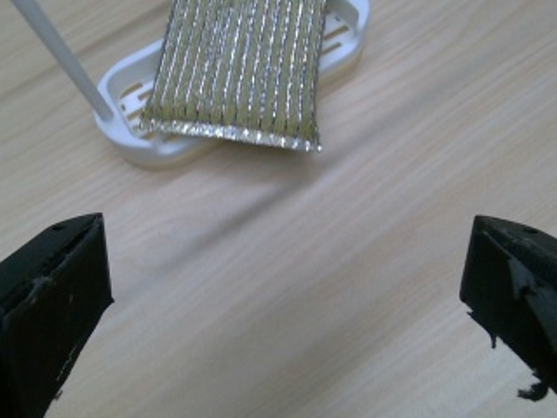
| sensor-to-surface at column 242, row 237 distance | 0.196 metres. |
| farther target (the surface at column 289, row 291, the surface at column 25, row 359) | The surface at column 289, row 291. |
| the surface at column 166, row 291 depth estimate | 0.187 metres. |
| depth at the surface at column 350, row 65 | 0.224 metres. |
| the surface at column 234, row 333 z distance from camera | 0.179 metres. |
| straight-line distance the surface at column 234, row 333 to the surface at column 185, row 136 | 0.105 metres. |
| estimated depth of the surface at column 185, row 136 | 0.202 metres. |
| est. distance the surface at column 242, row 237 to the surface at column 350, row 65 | 0.119 metres. |
